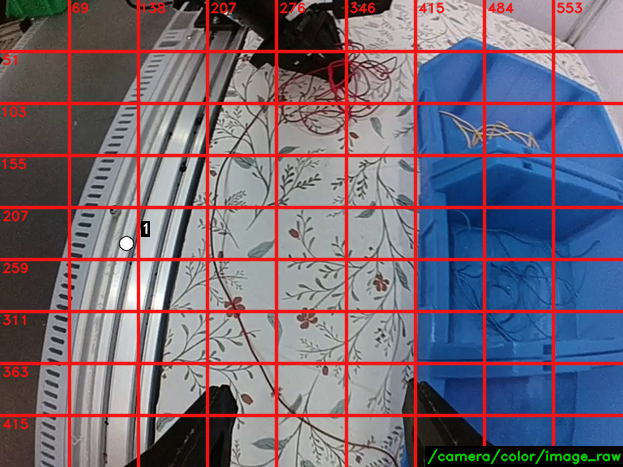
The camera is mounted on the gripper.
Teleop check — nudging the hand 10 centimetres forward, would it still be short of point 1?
yep
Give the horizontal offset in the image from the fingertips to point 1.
left by 17.9 centimetres
